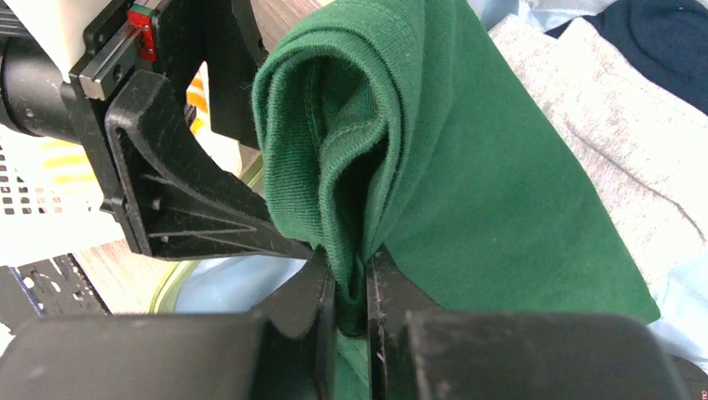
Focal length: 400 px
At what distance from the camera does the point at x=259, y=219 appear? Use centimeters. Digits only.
17.8
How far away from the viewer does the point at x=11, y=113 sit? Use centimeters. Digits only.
15.7
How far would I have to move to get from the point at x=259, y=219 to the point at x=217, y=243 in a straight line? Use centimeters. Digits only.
3.4
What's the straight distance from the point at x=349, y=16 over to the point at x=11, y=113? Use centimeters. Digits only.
14.6
